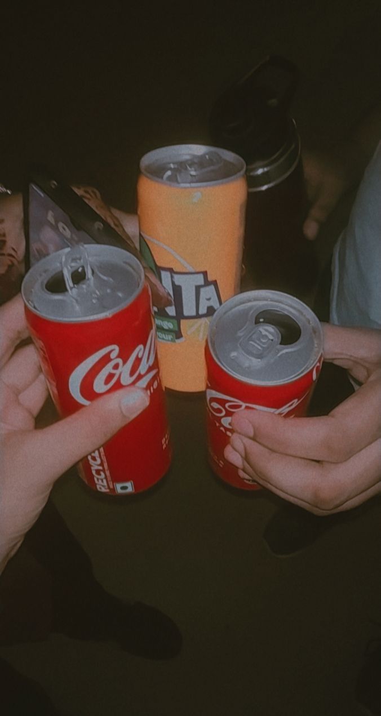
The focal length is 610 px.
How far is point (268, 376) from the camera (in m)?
0.284
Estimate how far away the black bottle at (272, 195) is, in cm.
33.0
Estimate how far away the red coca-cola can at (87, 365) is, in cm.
27.3
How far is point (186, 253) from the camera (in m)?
0.303
